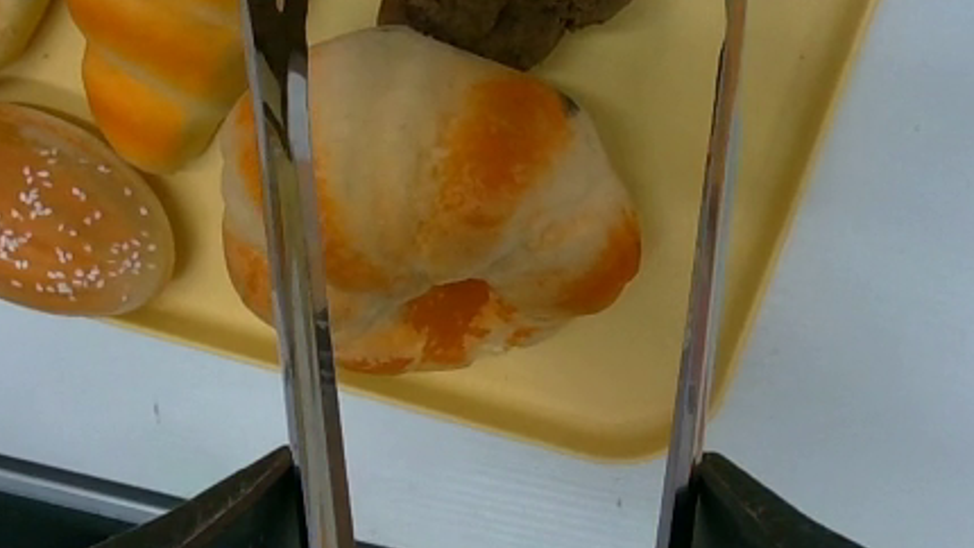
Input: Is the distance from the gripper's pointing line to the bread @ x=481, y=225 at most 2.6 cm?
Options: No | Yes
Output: Yes
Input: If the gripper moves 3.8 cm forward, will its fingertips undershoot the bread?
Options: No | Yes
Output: Yes
